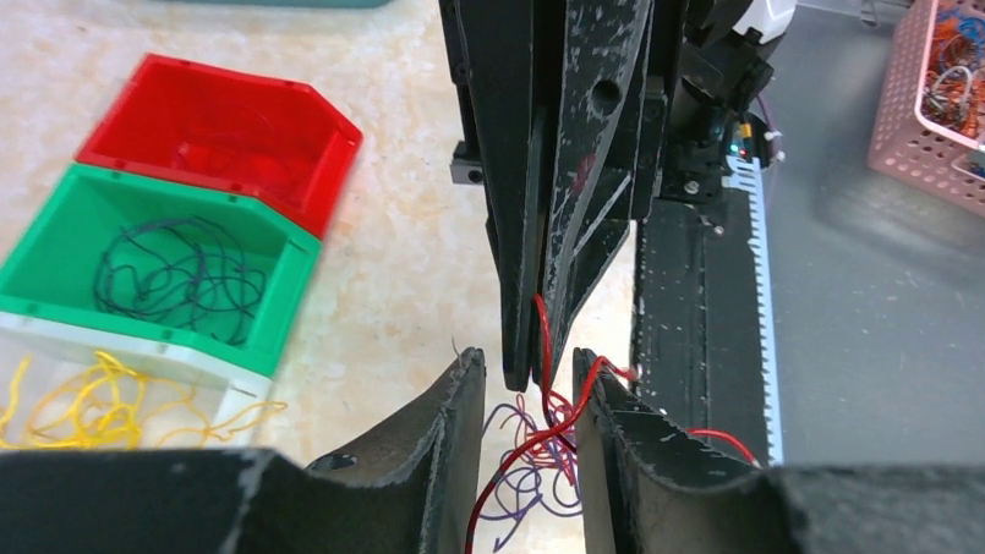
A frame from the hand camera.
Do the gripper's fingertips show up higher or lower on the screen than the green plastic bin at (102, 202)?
lower
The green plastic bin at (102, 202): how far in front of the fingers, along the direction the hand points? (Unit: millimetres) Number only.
238
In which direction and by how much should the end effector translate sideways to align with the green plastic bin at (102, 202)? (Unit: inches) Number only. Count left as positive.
13.2
